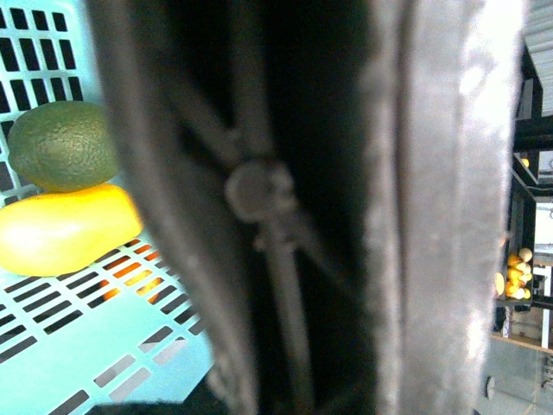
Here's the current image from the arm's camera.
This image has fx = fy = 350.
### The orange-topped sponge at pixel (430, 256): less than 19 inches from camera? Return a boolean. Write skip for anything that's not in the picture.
skip

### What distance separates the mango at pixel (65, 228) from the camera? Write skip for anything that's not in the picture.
9.3 inches

